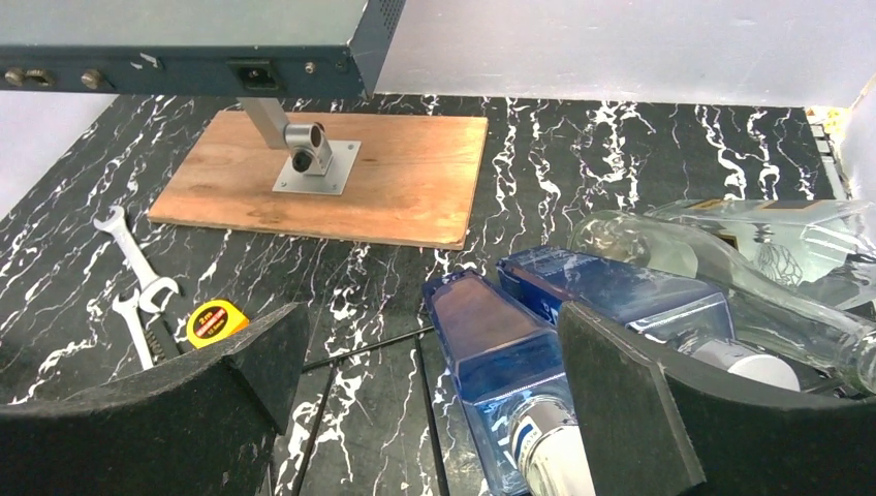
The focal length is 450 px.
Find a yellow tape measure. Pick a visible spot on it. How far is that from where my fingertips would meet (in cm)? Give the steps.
Where the fingertips would meet: pixel (415, 305), depth ≈ 14.9 cm
Yellow tape measure: pixel (217, 319), depth ≈ 48.8 cm
Forward = object depth - fingertip depth = 48.8 - 14.9 = 33.9 cm
Right of the fingertips ≈ -23.5 cm
Down from the fingertips ≈ 5.6 cm
Straight-line distance = √(forward² + right² + down²) = √(33.9² + (-23.5)² + 5.6²) = 41.6 cm
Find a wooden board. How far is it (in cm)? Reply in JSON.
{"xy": [403, 206], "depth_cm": 56.0}
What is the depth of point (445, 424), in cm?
41.7
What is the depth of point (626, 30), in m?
0.571
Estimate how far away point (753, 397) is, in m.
0.067
